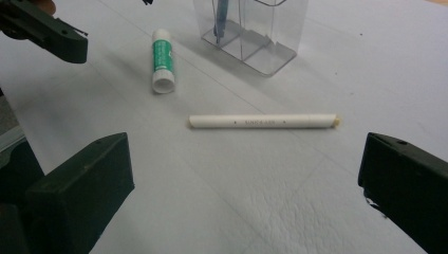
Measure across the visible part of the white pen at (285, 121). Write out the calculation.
True span ≈ 14.4 cm
Endpoints: (188, 121), (338, 121)
Span in pixels = 338 − 188 = 150 px
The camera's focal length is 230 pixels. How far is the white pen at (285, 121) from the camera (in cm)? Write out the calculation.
Depth = focal length × true span / span in pixels = 230 × 14.4 / 150 = 22.1 cm
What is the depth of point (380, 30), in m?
0.29
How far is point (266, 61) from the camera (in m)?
0.25
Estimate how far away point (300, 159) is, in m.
0.21
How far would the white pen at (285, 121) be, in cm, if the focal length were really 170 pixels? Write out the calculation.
Depth = focal length × true span / span in pixels = 170 × 14.4 / 150 = 16.3 cm
